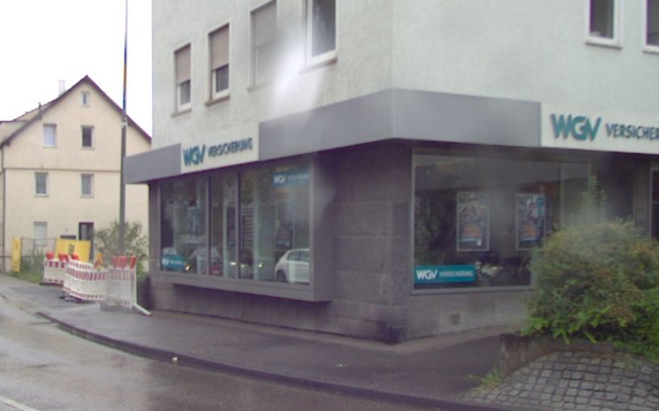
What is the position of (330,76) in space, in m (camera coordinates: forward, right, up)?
(13.70, -0.03, 2.06)

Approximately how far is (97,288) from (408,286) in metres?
14.6

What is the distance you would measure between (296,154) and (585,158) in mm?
4938

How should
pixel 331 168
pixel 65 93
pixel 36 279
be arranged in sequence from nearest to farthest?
pixel 331 168, pixel 36 279, pixel 65 93

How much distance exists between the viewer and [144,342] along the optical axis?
13.8 metres

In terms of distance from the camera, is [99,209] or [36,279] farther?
[99,209]

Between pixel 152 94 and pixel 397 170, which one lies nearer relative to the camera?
pixel 397 170

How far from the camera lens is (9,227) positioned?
45572mm

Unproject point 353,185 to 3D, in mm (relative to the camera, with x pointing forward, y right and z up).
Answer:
(13031, 341, 298)

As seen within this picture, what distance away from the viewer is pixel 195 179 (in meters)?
16.9

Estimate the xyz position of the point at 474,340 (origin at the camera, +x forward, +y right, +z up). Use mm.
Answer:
(12361, 2077, -1945)

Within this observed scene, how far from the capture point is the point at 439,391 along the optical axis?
9.04 metres

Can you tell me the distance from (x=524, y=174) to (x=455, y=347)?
6.99 metres

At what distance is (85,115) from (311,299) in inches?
1505

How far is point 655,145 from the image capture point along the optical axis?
1424cm

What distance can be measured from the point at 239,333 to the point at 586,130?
259 inches

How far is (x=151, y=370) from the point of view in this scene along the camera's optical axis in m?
11.0

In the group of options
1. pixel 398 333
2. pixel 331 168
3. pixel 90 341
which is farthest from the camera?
pixel 90 341

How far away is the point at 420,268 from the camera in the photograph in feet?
41.1

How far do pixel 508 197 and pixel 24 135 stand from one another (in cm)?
3560

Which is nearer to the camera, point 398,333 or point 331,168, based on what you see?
point 398,333

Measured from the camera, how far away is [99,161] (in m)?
48.3

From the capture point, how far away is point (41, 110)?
55617 mm
